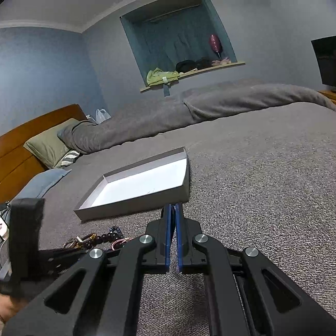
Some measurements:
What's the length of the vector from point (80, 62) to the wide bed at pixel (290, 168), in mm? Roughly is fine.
2845 millimeters

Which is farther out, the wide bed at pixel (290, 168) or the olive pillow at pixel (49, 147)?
the olive pillow

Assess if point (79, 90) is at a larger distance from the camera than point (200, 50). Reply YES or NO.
NO

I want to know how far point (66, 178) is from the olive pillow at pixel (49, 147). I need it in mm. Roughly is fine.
533 millimeters

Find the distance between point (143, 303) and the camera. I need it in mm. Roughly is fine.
132 millimeters

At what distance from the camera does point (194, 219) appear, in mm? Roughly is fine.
233 millimeters

